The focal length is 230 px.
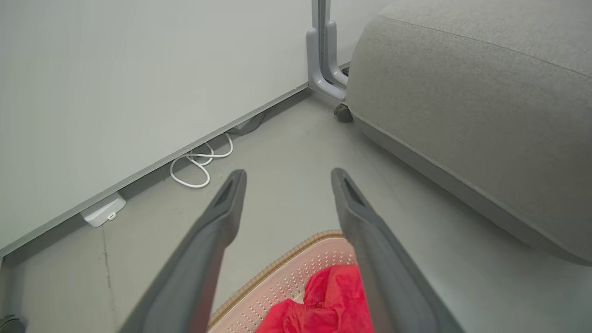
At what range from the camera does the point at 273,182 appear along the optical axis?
0.600 metres

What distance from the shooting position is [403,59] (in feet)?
1.302

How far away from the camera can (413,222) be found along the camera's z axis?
1.614 feet

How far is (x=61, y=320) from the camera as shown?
1.378 ft

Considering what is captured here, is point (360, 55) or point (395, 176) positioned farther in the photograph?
point (395, 176)

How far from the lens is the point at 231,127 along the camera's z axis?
2.201 feet

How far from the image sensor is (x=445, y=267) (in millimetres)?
422

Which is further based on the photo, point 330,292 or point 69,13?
point 69,13

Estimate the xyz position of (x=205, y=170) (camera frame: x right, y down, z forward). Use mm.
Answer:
(-261, 32, 648)

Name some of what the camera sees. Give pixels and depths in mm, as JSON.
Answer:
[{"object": "red clothing", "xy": [328, 296], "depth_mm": 301}]

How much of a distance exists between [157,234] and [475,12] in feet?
2.486

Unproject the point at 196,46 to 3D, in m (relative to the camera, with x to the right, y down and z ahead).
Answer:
(-0.219, -0.249, 0.492)

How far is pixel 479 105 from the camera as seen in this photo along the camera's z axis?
0.326m

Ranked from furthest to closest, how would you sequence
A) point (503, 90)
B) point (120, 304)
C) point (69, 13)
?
point (120, 304) > point (69, 13) > point (503, 90)

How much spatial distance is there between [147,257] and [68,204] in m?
0.224

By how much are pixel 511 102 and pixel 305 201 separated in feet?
1.360

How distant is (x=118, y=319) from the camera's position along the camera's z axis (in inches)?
16.36

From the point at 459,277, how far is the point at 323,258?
26.8cm
